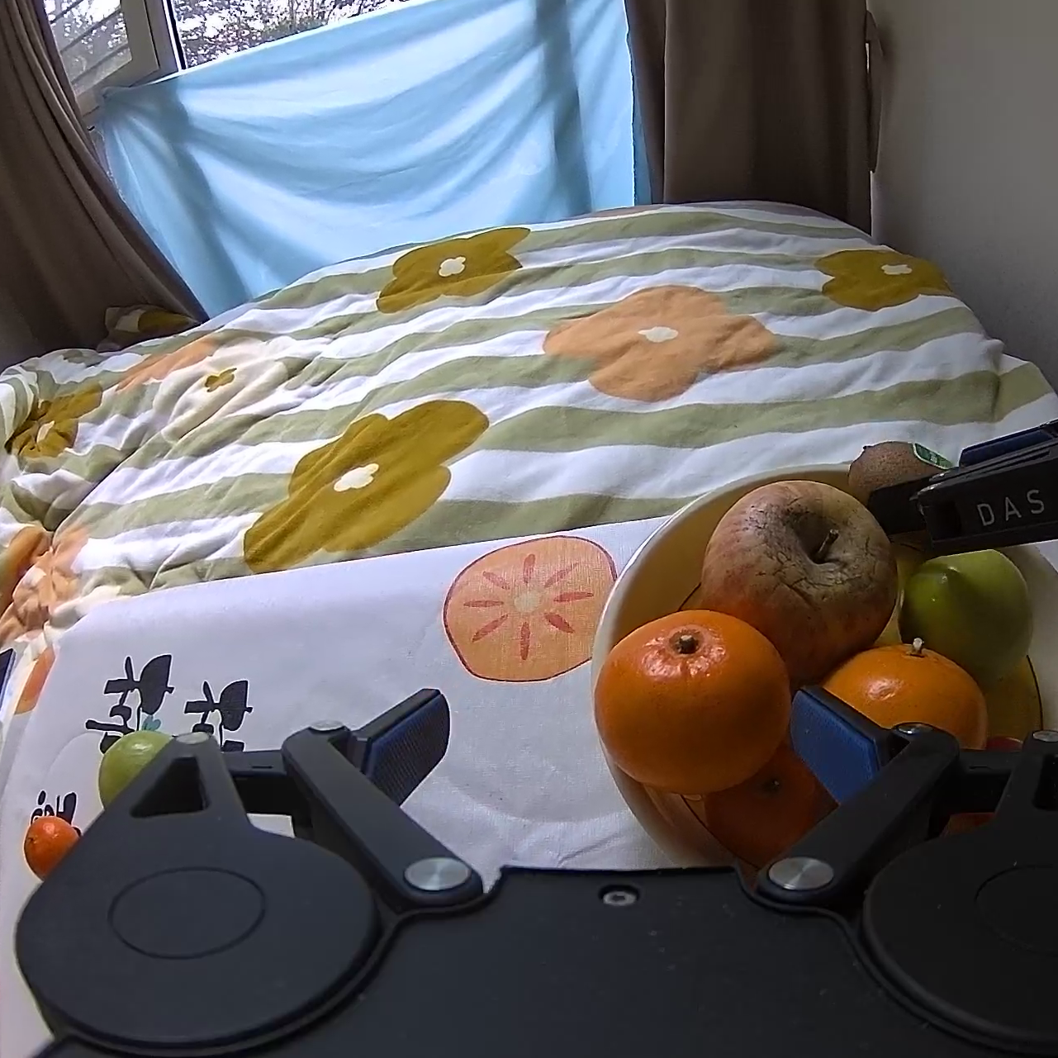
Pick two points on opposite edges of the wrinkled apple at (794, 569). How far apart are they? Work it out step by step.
Real size ≈ 6.8 cm
Endpoints: (723, 516), (880, 633)
Size in pixels = √((880 − 723)² + (633 − 516)²) = 196 px
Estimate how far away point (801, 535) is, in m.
0.201
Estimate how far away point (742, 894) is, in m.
0.060
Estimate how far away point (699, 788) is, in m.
0.168
